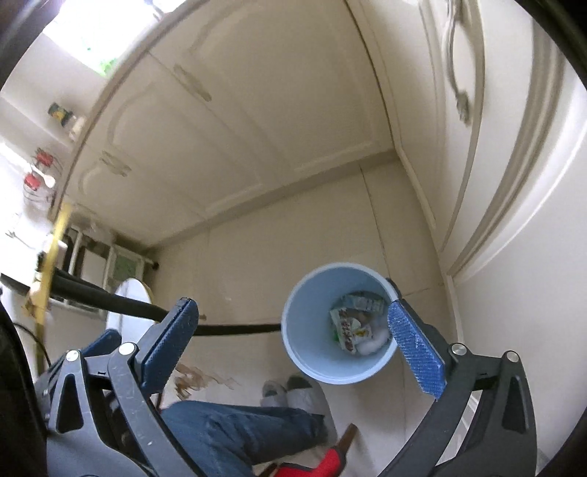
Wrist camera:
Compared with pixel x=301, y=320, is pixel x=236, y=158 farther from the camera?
Yep.
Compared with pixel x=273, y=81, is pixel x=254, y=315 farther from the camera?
Yep.
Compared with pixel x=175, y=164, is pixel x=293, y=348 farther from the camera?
Nope.
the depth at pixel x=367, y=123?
62.6 centimeters.
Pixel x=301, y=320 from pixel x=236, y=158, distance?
55.9 centimeters.
